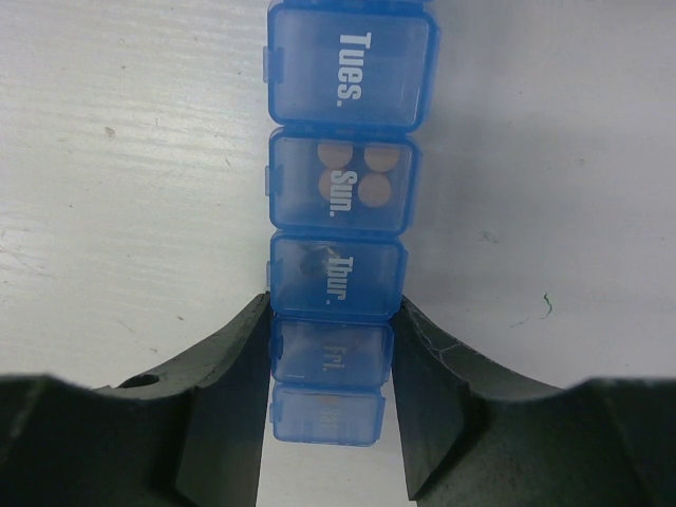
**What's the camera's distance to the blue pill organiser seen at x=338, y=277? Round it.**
12 cm

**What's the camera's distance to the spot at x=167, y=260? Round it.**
15 cm

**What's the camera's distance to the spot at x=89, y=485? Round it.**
4 cm

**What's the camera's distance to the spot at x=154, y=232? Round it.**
14 cm

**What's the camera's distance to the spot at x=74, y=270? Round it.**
15 cm

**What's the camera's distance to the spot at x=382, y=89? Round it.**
10 cm

